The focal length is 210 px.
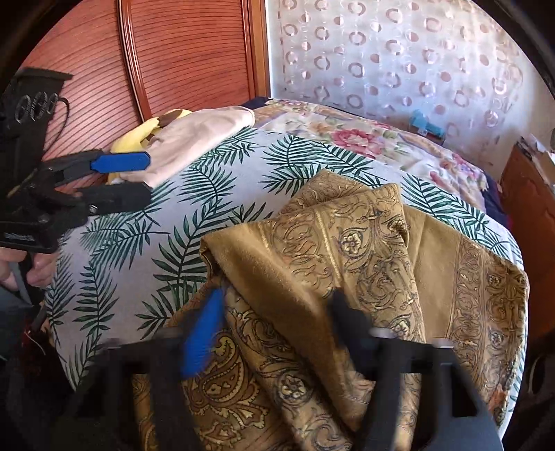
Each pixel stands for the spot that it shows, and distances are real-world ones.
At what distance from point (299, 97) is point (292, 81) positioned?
187 millimetres

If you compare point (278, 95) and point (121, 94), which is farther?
point (278, 95)

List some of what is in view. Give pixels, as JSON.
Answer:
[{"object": "gold patterned cloth", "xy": [363, 249]}]

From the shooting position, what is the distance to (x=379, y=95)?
4.477ft

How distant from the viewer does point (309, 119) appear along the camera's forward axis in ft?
3.293

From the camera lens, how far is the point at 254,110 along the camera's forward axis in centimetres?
98.8

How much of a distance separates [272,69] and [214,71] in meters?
1.324

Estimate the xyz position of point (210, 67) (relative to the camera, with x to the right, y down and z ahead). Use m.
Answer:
(-0.301, -0.771, 0.719)

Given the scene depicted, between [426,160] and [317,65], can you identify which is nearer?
[426,160]

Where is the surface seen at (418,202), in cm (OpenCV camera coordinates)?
(18.2, -4.5, 23.3)

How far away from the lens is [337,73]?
1408 millimetres

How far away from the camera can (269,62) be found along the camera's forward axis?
1631mm

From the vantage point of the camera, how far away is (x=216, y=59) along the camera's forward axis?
71.9 cm

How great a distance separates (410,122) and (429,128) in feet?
0.593

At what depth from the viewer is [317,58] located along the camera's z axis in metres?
1.386

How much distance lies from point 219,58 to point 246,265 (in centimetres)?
108.4

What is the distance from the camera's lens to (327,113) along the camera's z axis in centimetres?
107.0

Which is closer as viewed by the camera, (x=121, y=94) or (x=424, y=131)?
(x=121, y=94)
